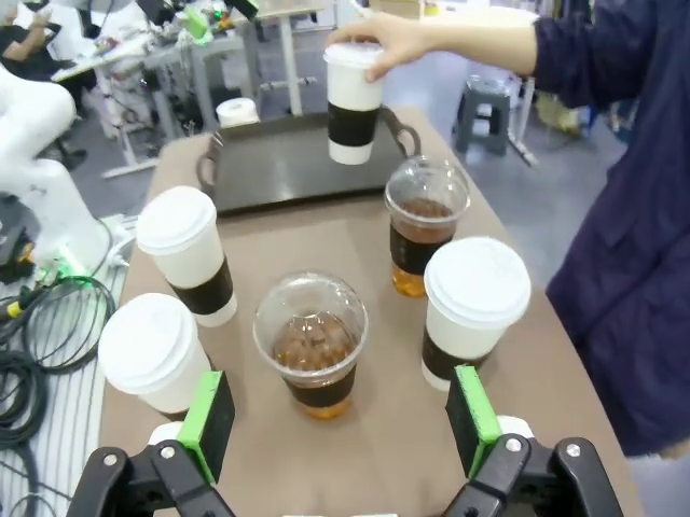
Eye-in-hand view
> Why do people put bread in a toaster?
To make it warm, brown and crisp.
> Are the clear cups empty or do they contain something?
Partly filled with brown liquid
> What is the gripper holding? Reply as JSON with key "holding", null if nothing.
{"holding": null}
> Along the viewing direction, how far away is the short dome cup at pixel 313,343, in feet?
0.9 ft
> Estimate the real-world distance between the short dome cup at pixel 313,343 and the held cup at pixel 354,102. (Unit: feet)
1.1 ft
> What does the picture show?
A person's hand holds a white cup over a dark tray on a brown table with other white and clear cups, seen from above a robot gripper with green-topped fingers.
